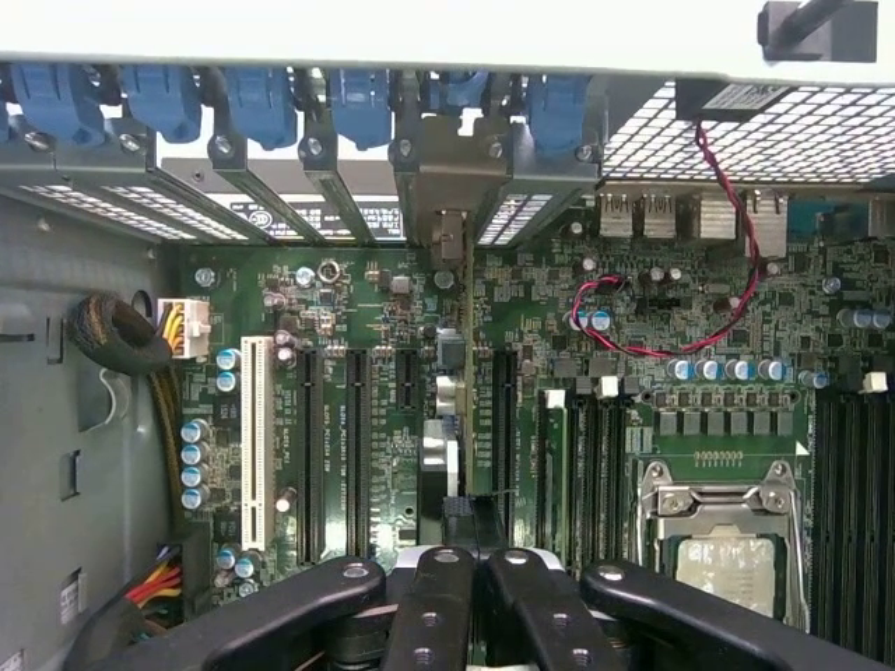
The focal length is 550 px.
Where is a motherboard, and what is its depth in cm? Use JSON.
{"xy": [355, 362], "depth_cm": 23.3}
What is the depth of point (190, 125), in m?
0.115
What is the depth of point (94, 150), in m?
0.121
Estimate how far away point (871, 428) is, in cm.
24.0
